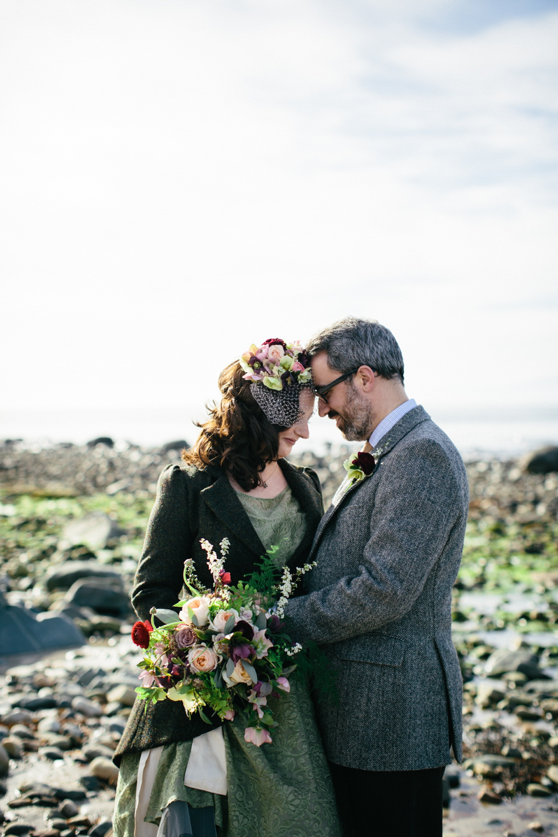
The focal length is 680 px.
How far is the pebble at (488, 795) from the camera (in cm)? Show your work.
Edge pixels: (479, 790), (501, 802)
Physical size ≈ 16.9 cm
Apparent size = √((501 - 479)² + (802 - 790)²) = 25 px
Distance from the camera = focal length × physical size / apparent size = 680 × 16.9 / 25 = 459.7 cm
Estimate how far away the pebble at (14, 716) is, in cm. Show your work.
Edge pixels: (0, 719), (31, 715)
Physical size ≈ 24.8 cm
Apparent size = √((31 - 0)² + (719 - 715)²) = 31 px
Distance from the camera = focal length × physical size / apparent size = 680 × 24.8 / 31 = 544.0 cm
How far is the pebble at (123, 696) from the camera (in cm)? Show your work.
Edge pixels: (105, 695), (136, 695)
Physical size ≈ 25.9 cm
Apparent size = 136 - 105 = 31 px
Distance from the camera = focal length × physical size / apparent size = 680 × 25.9 / 31 = 568.1 cm
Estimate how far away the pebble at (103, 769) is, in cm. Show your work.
Edge pixels: (88, 769), (119, 769)
Physical size ≈ 20.1 cm
Apparent size = 119 - 88 = 31 px
Distance from the camera = focal length × physical size / apparent size = 680 × 20.1 / 31 = 440.9 cm
